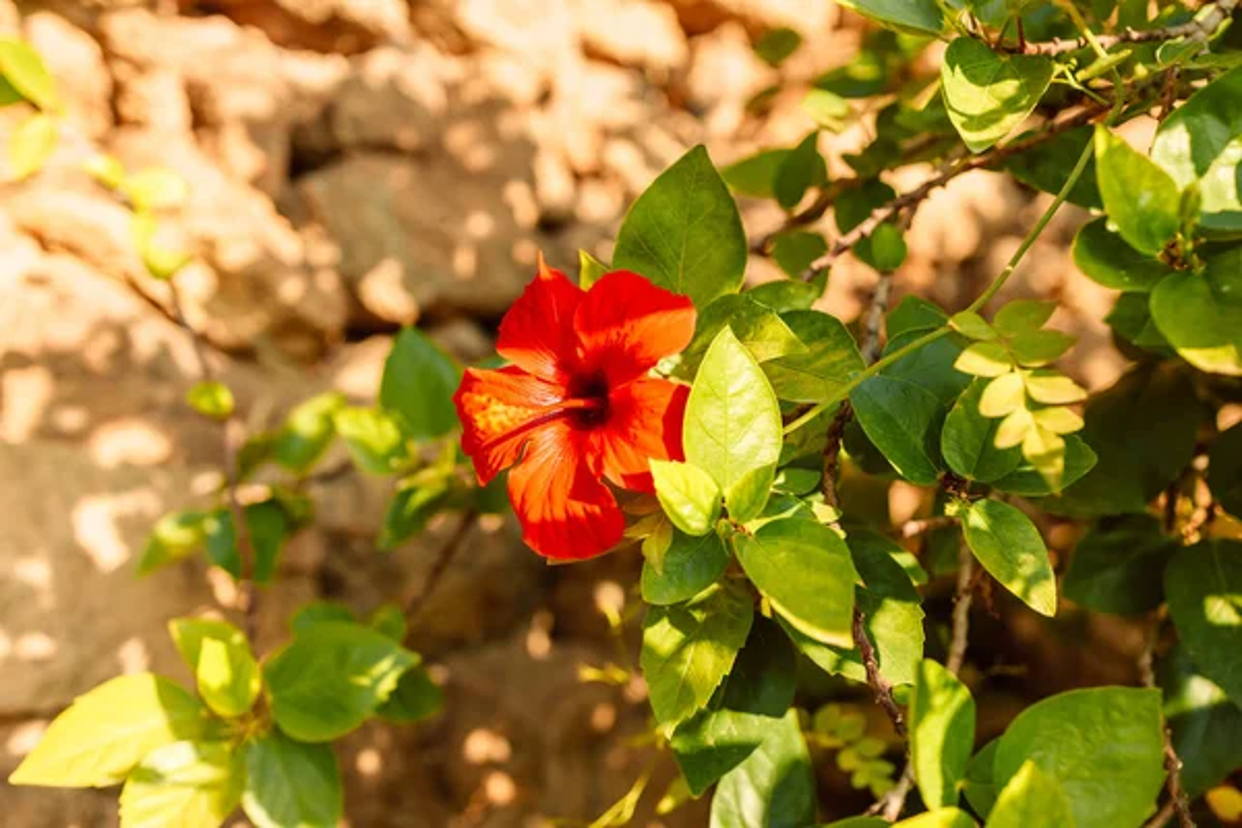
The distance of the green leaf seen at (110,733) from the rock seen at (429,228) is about 34.3 centimetres.
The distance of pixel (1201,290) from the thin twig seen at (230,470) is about 42.0 centimetres.
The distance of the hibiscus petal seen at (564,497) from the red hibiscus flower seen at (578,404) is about 3.7 centimetres.
